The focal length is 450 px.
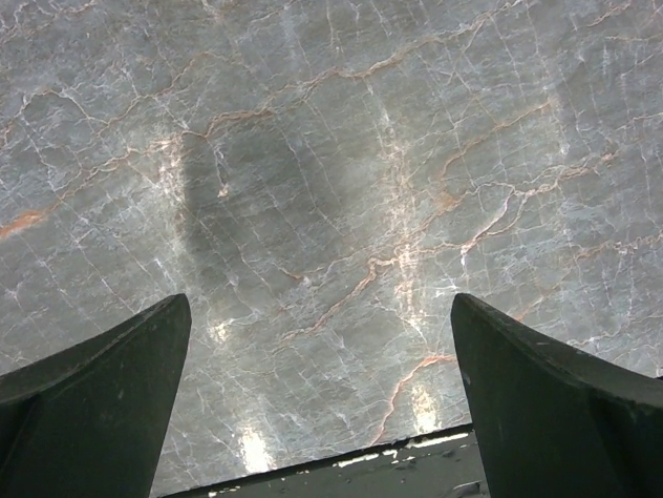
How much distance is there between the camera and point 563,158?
22.6 centimetres

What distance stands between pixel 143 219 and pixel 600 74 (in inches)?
8.88

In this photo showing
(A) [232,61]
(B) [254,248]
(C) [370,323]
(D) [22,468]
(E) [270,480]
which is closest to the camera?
(D) [22,468]

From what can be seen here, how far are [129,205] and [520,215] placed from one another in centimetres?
19.0

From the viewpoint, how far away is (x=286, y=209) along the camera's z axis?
0.700 feet

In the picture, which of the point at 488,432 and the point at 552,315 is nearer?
the point at 488,432

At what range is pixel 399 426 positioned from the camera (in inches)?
10.24

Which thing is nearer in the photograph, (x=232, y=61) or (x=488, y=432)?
(x=488, y=432)

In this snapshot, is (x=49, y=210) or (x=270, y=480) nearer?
(x=49, y=210)

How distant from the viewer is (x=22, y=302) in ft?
0.680

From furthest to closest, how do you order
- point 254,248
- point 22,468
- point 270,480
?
point 270,480
point 254,248
point 22,468

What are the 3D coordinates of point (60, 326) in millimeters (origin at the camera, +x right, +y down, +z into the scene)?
(-130, 37, 213)

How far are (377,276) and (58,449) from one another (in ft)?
0.561

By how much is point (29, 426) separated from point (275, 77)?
0.164 m

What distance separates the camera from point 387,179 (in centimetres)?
21.6

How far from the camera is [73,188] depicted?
0.196 meters

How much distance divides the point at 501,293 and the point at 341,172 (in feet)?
0.361

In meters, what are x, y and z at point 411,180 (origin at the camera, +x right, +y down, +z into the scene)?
(0.038, -0.033, 0.218)

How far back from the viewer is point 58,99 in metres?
0.185

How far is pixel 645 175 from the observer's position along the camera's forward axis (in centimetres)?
23.6

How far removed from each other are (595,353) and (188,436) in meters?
0.236

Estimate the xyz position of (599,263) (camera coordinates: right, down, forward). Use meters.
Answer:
(0.146, 0.008, 0.248)

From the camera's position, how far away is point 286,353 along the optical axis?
0.773 feet
